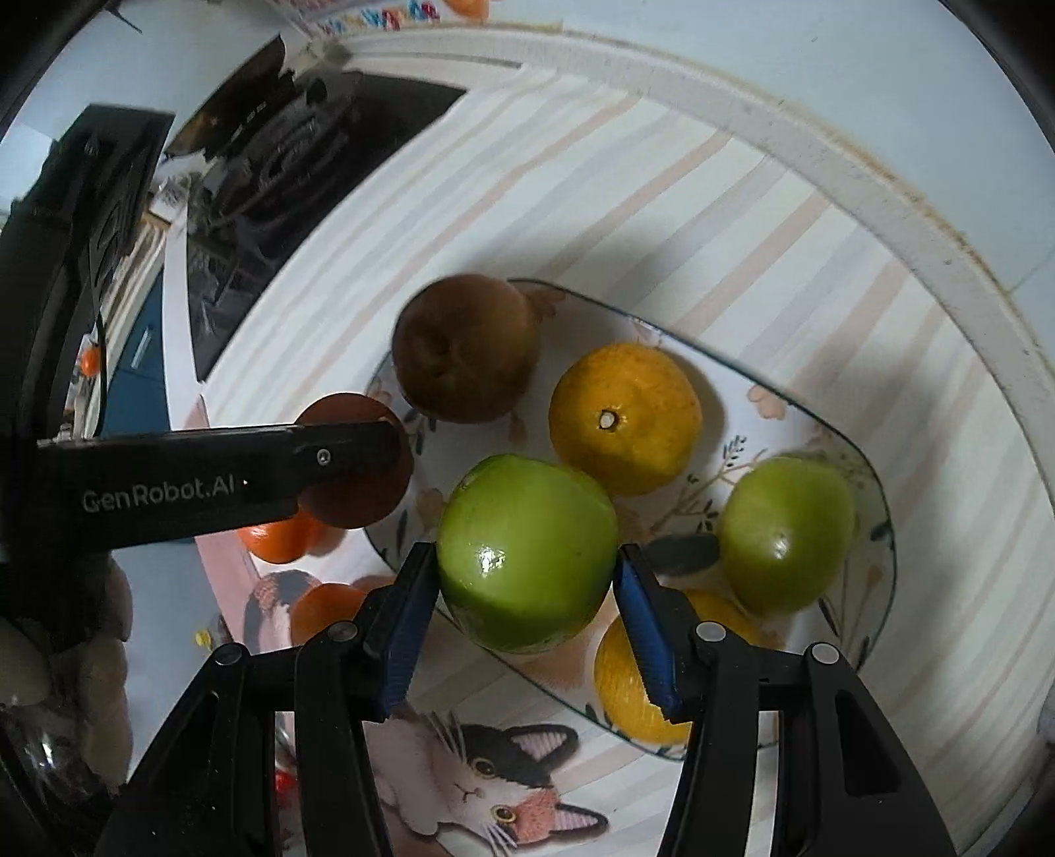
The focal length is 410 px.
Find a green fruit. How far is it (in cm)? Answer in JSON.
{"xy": [529, 534], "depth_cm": 9.7}
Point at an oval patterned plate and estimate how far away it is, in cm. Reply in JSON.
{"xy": [749, 424], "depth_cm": 15.6}
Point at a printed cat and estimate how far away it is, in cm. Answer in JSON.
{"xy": [485, 780], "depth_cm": 18.1}
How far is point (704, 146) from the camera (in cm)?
19.7
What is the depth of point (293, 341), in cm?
28.4
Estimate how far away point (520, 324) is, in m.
0.156
